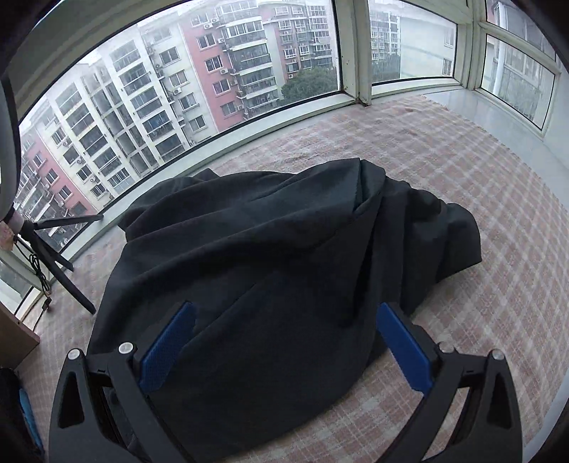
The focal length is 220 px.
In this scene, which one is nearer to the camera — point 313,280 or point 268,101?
point 313,280

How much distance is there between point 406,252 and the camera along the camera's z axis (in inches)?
6.84

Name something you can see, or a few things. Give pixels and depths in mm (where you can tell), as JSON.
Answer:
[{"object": "crumpled dark grey garment", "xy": [270, 256], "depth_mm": 163}, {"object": "pink plaid cloth", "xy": [480, 214]}]

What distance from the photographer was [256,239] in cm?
15.6

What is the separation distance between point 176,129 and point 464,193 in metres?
0.56

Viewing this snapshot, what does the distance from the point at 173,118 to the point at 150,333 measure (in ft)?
1.46

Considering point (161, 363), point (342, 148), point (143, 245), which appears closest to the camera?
point (161, 363)

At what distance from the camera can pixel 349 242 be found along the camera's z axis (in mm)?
165

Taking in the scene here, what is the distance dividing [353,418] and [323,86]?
2.148 ft

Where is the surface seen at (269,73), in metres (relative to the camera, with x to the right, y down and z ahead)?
(-0.038, -0.374, 0.399)

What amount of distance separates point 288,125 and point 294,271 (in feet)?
1.25

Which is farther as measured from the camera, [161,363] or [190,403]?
[190,403]

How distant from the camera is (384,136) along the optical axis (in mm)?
364

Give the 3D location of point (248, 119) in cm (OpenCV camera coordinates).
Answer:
(-8.9, -27.5, 45.6)

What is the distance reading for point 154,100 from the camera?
0.31 metres

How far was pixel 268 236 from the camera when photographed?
0.16 m

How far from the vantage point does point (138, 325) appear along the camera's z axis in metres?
0.15

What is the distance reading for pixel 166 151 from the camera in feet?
1.31
